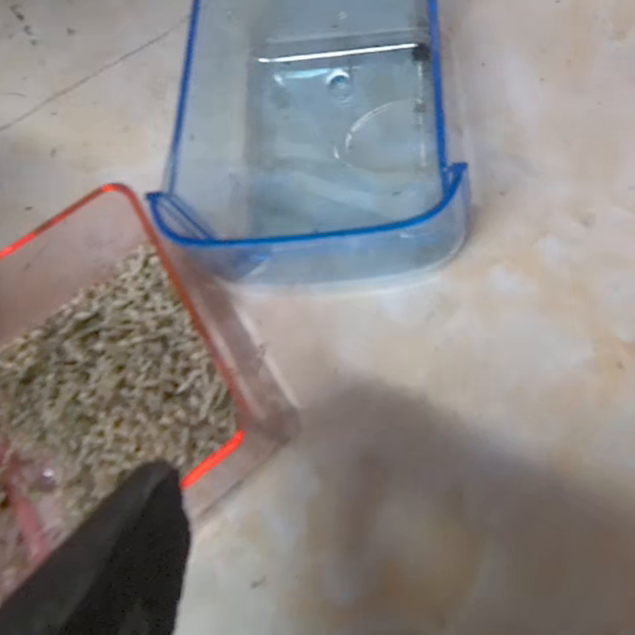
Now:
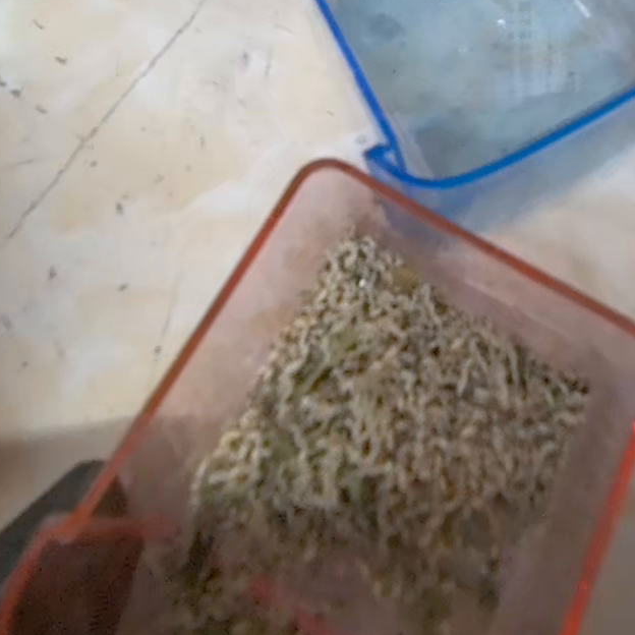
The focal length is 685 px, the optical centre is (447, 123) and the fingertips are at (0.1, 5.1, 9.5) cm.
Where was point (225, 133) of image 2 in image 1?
[142, 130]
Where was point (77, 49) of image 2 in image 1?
[84, 27]
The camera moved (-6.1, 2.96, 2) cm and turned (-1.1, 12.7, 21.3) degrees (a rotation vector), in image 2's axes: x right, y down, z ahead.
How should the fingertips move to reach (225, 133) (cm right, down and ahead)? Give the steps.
Match in image 1: (142, 130)
Lens distortion: small
Without the rotation = (142, 130) rotated by (1.1, -12.7, -21.3) degrees = (-34, 273)
Disparity in x = -34 - 225 = -259 px
Pixels from centre = -34 - 447 = -481 px
Depth = (focal length * move right - pixels from centre * move ahead) / disparity = (685 * (-6.1) - (-481) * 2) / (-259) = (-4178.5 - (-962)) / (-259) = -3216.5 / (-259) = 12.4 cm
Right of the camera = (x - centre x) * depth / focal length = (225 - 447) * 12.4 / 685 = -4.0 cm
Down from the camera = (y - centre y) * depth / focal length = (133 - 123) * 12.4 / 685 = 0.2 cm
From the fingertips = (right, down, depth) - fingertips = (-4.0, 0.2, 12.4) - (0.1, 5.1, 9.5) = (-4.1, -4.9, 2.9) cm
Between the fingers? no
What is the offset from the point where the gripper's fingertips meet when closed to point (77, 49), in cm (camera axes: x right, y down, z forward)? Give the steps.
Match in image 1: (84, 27)
Lens distortion: small
Without the rotation = (84, 27) rotated by (1.1, -12.7, -21.3) degrees = (-153, 190)
Disparity in x = -153 - 77 = -230 px
Pixels from centre = -153 - 447 = -600 px
Depth = (focal length * move right - pixels from centre * move ahead) / disparity = (685 * (-6.1) - (-600) * 2) / (-230) = (-4178.5 - (-1200)) / (-230) = -2978.5 / (-230) = 12.9 cm
Right of the camera = (x - centre x) * depth / focal length = (77 - 447) * 12.9 / 685 = -7.0 cm
Down from the camera = (y - centre y) * depth / focal length = (49 - 123) * 12.9 / 685 = -1.4 cm
From the fingertips = (right, down, depth) - fingertips = (-7.0, -1.4, 12.9) - (0.1, 5.1, 9.5) = (-7.1, -6.5, 3.4) cm
Between the fingers? no
